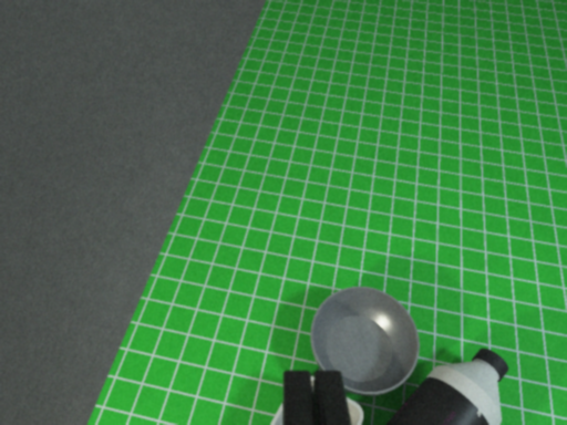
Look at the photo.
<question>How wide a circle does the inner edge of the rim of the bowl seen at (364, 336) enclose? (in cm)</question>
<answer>10.2 centimetres</answer>
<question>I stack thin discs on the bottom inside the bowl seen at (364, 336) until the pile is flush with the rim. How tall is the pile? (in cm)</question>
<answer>3.6 centimetres</answer>
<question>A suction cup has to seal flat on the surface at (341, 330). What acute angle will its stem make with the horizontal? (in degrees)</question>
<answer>90°</answer>
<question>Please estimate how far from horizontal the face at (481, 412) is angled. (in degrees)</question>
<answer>22°</answer>
